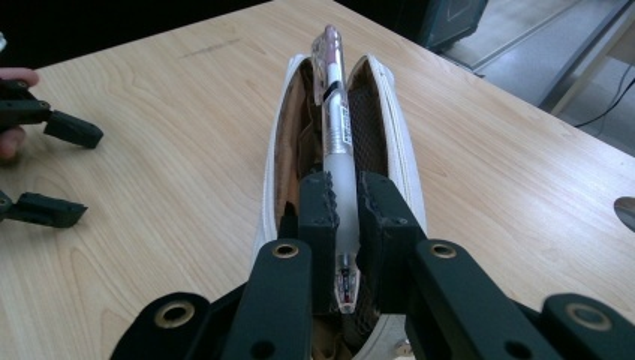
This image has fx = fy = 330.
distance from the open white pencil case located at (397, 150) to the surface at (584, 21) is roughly 2763 millimetres
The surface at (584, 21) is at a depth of 2099 millimetres.
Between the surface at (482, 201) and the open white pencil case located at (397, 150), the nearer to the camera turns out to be the open white pencil case located at (397, 150).
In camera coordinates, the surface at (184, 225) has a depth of 258 millimetres.
